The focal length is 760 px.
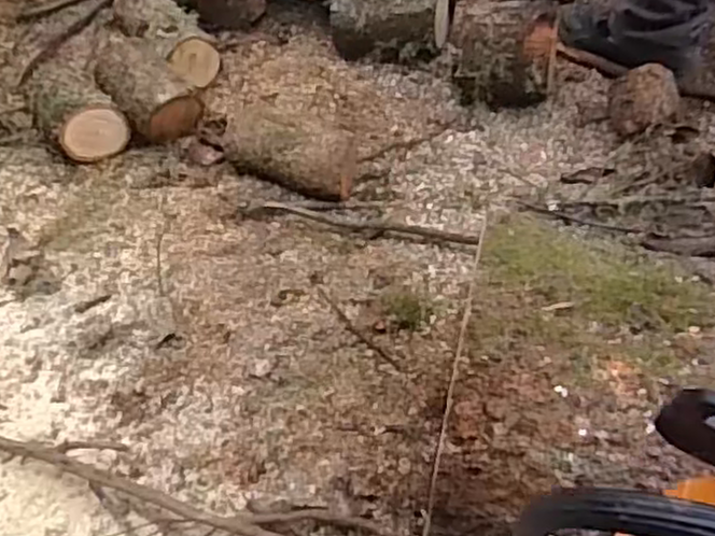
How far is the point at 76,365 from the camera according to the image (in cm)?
106.7

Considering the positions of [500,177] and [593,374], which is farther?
[500,177]

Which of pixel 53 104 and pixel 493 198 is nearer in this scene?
pixel 493 198

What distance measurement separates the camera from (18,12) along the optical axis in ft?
6.021

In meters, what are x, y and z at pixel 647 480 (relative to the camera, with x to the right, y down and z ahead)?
(0.242, 0.177, 0.630)

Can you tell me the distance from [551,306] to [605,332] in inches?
2.02

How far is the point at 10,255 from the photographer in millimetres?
1243

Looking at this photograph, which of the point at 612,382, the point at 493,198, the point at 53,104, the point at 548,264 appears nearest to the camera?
the point at 612,382

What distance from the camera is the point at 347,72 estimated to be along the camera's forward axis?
1541 millimetres

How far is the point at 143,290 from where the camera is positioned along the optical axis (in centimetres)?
117.5

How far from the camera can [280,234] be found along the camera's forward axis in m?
1.233

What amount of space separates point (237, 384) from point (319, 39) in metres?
0.895

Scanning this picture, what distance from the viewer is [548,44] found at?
131.2cm

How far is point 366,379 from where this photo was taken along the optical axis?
39.84 inches

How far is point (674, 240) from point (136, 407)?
32.48 inches

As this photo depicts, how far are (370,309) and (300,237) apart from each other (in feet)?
0.679

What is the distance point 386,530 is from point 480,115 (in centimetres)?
81.8

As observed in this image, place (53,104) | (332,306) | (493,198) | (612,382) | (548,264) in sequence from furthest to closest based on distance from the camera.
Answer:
(53,104), (493,198), (332,306), (548,264), (612,382)

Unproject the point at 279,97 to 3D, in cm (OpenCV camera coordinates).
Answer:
(-15.6, -34.2, 151.2)

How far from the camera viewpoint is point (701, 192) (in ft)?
4.015

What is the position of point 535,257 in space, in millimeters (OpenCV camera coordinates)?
(170, -10, 719)

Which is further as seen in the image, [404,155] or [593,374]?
[404,155]

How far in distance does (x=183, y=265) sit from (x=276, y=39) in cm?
70.3
